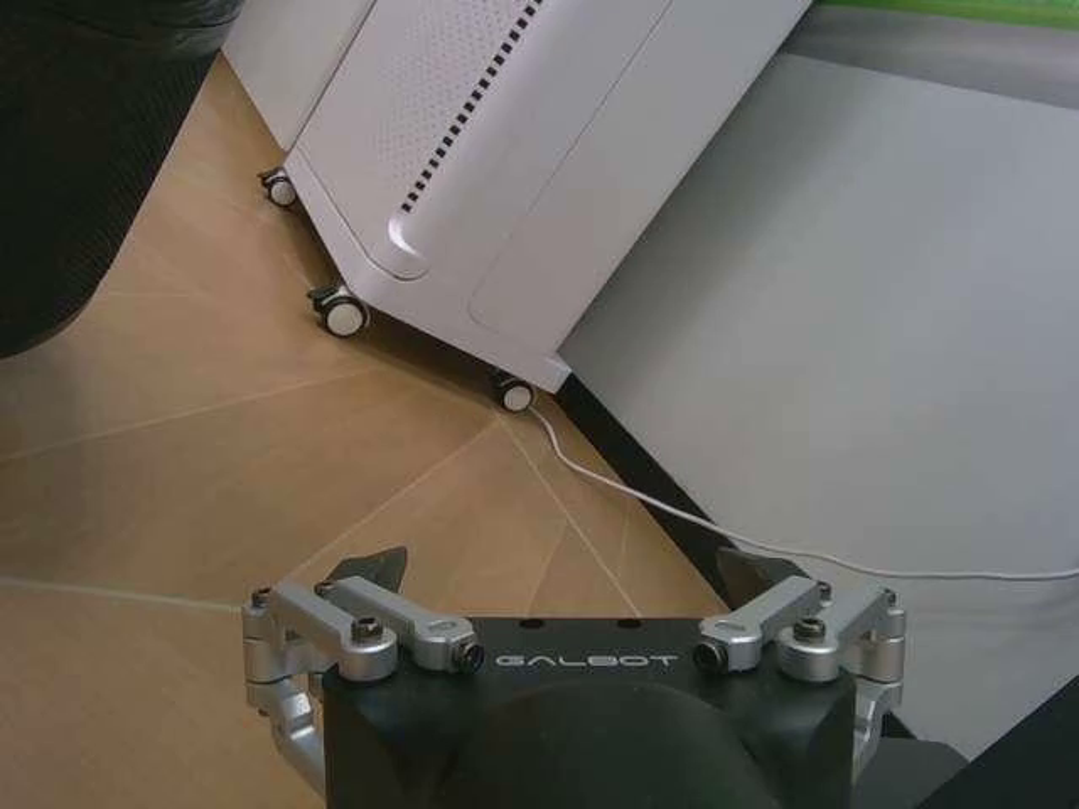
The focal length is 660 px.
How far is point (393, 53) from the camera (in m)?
0.905
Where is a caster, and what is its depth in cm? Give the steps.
Location: (343, 312)
Opposite edges: (327, 287), (355, 333)
Apparent size = √((355 - 327)² + (333 - 287)²) = 54 px
Physical size ≈ 6.1 cm
Distance = focal length × physical size / apparent size = 660 × 6.1 / 54 = 74.6 cm
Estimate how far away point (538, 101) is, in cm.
69.9
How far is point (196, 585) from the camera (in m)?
0.344
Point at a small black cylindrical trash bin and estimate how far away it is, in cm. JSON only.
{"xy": [103, 76], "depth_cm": 23.9}
